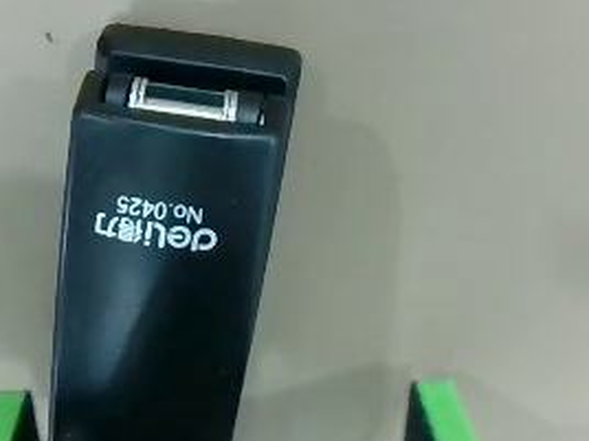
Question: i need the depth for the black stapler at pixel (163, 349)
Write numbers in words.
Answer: Eleven centimetres.

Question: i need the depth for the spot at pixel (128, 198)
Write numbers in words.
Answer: Ten centimetres.

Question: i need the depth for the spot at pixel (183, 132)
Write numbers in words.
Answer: Ten centimetres.

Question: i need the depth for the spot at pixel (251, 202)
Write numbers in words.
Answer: Ten centimetres.

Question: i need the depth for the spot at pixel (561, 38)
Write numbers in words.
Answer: Twelve centimetres.

